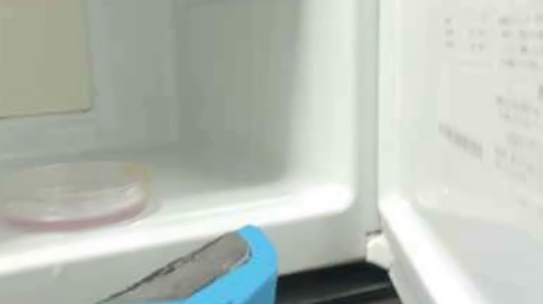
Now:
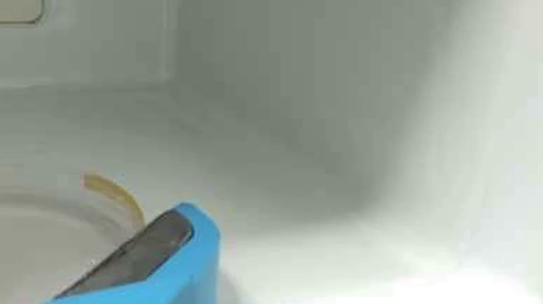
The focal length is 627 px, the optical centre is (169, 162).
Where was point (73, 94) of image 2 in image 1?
[115, 152]
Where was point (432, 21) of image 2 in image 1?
[292, 69]
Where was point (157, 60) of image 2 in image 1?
[168, 129]
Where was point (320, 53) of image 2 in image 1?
[252, 100]
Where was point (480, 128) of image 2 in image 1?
[317, 115]
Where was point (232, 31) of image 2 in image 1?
[210, 100]
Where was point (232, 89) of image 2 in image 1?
[214, 136]
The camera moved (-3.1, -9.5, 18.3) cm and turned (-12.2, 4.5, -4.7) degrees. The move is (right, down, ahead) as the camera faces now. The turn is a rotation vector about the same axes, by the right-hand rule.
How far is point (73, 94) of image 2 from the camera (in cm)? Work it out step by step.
Match in image 1: (115, 152)
Lens distortion: small
With the camera's turn undone = (115, 152) rotated by (12.2, -4.5, 4.7) degrees = (69, 9)
Parallax in y = 9 - 94 = -85 px
Pixels from centre = 9 - 162 = -153 px
Depth = (focal length × move down - pixels from centre × move ahead) / parallax = (627 × (-9.5) - (-153) × 18.3) / (-85) = (-5956.5 - (-2799.9)) / (-85) = -3156.6 / (-85) = 37.1 cm
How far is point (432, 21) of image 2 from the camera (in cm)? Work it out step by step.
Match in image 1: (292, 69)
Lens distortion: small
With the camera's turn undone = (292, 69) rotated by (12.2, -4.5, 4.7) degrees = (260, -63)
Parallax in x = 260 - 432 = -172 px
Pixels from centre = 260 - 169 = 91 px
Depth = (focal length × move right - pixels from centre × move ahead) / parallax = (627 × (-3.1) - 91 × 18.3) / (-172) = (-1943.7 - 1665.3) / (-172) = -3609 / (-172) = 21.0 cm
